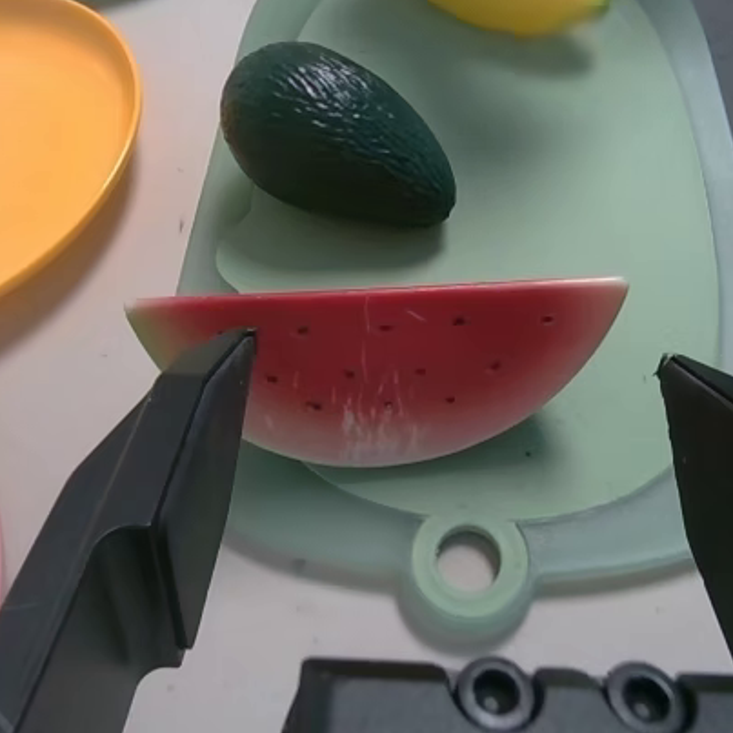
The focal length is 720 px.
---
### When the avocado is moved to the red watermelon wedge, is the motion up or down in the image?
Down.

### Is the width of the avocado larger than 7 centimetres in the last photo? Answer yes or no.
No.

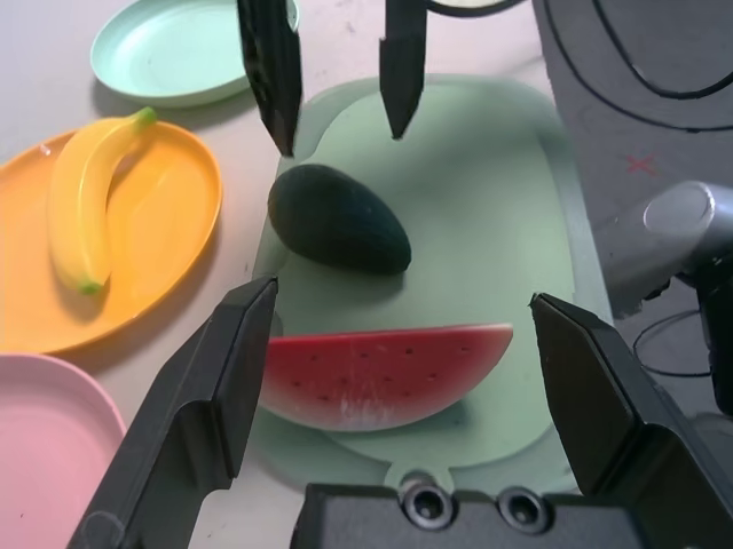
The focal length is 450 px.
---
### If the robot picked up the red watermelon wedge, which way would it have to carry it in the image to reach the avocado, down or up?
Up.

